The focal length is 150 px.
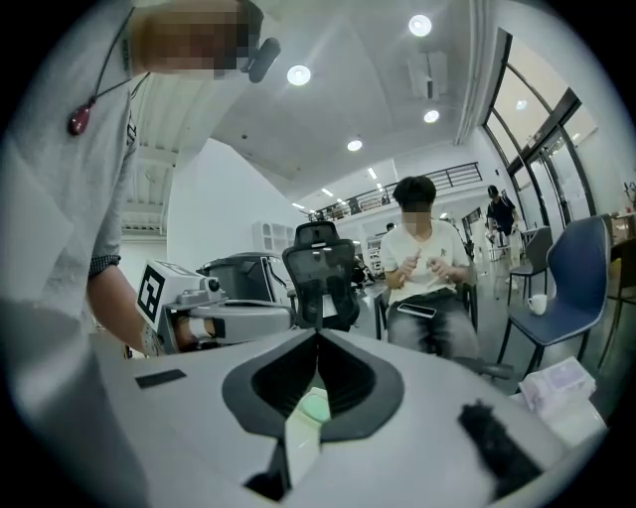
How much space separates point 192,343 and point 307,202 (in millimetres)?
6943

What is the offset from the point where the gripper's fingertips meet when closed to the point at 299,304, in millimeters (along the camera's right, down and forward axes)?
(-146, 317, 976)

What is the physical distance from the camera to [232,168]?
2.473 meters

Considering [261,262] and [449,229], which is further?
[261,262]

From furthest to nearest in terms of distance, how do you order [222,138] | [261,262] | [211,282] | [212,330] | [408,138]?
1. [408,138]
2. [222,138]
3. [261,262]
4. [211,282]
5. [212,330]

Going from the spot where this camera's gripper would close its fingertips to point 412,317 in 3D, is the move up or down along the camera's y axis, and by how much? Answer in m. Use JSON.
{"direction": "down", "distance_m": 0.214}

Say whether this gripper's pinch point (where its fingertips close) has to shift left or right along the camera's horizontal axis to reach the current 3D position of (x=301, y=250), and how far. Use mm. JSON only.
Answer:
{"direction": "left", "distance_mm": 117}

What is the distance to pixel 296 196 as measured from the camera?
6.404 meters

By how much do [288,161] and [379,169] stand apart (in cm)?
351.7

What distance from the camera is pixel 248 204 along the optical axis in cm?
275.4

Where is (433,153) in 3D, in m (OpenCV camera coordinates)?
(4.063, -3.636, 3.986)

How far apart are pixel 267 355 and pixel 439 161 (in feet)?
21.697

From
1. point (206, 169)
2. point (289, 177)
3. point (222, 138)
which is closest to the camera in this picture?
point (206, 169)

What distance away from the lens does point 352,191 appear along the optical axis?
5862mm

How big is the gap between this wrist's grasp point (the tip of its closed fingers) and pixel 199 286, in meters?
0.159

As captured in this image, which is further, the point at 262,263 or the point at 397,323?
the point at 262,263

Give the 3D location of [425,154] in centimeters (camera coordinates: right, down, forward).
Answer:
(380.2, -362.2, 413.5)

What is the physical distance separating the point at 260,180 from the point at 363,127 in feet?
12.163

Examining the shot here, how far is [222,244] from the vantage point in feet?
6.893

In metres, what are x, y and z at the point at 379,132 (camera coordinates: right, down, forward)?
(1.997, -4.149, 4.056)

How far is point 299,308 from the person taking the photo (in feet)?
3.549

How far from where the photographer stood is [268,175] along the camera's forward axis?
545.4cm

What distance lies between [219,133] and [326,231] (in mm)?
5235

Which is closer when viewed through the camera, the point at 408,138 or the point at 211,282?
the point at 211,282

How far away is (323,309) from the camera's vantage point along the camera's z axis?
1015 mm

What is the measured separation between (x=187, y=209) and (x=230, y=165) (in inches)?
74.89

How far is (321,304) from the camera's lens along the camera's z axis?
3.373 ft
